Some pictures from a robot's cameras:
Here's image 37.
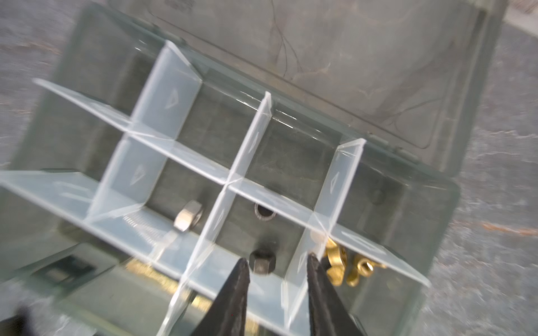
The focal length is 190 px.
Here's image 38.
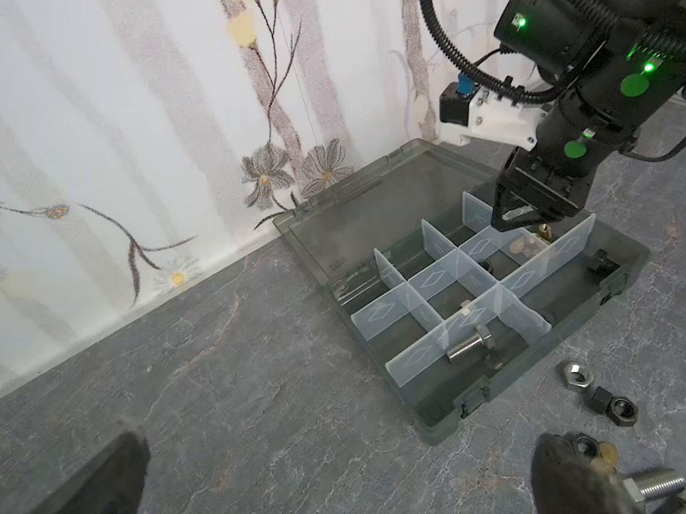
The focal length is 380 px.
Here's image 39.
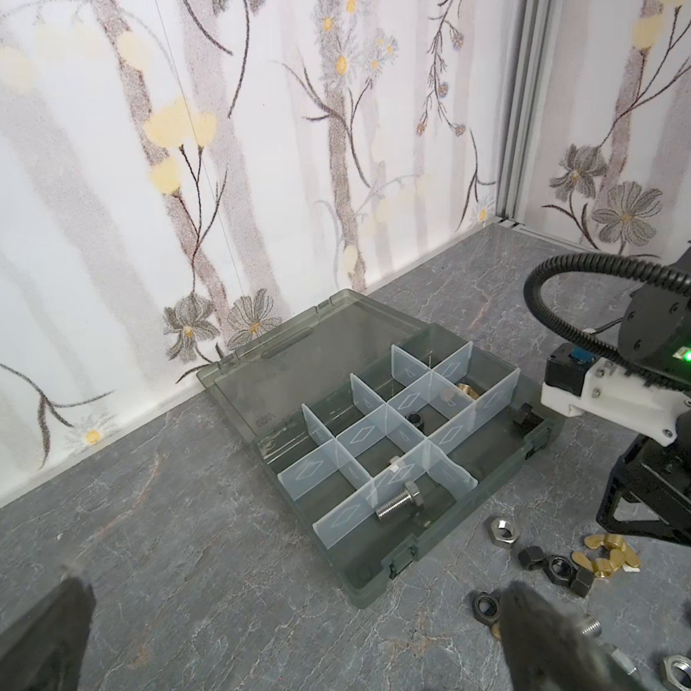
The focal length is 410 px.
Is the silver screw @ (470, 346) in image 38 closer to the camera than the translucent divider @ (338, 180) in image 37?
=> no
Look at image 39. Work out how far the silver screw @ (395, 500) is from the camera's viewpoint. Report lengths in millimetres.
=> 422
